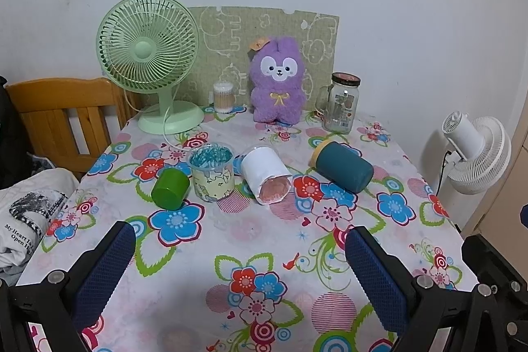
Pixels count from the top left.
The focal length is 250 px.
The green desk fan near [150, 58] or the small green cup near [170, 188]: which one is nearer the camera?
Looks like the small green cup.
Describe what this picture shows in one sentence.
A table with a floral cloth holds several cup-like containers, a purple plush toy, a glass jar and a green fan, with dark gripper fingers visible in the foreground.
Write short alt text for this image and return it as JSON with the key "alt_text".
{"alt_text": "Robot gripper facing a flower-patterned table with cups, a jar, a plush toy and a fan"}
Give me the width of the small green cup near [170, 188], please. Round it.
It measures about 2 in.
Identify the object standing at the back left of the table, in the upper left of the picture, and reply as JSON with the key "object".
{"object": "light green electric fan"}
